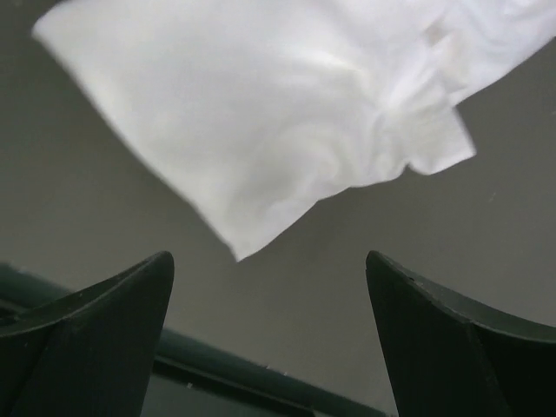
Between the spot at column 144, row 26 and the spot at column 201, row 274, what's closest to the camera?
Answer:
It looks like the spot at column 144, row 26 is nearer.
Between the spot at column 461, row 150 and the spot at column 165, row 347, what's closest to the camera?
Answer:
It looks like the spot at column 461, row 150 is nearer.
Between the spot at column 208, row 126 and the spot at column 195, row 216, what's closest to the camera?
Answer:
It looks like the spot at column 208, row 126 is nearer.
